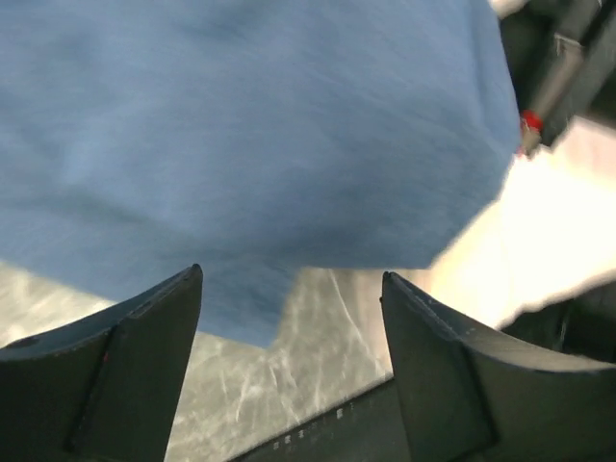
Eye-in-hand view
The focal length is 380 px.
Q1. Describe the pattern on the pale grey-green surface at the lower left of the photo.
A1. It has a mottled, marble-like pattern with lighter veins.

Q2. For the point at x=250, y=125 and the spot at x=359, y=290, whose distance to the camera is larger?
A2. The spot at x=359, y=290.

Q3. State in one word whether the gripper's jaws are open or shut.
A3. Open

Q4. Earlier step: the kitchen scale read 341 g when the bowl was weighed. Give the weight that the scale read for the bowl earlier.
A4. 341 g

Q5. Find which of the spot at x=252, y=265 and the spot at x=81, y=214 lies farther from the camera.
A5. The spot at x=252, y=265 is further.

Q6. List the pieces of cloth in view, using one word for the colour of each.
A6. Blue

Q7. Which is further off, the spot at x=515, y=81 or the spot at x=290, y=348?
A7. Looks like the spot at x=290, y=348.

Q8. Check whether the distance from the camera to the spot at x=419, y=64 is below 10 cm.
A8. No

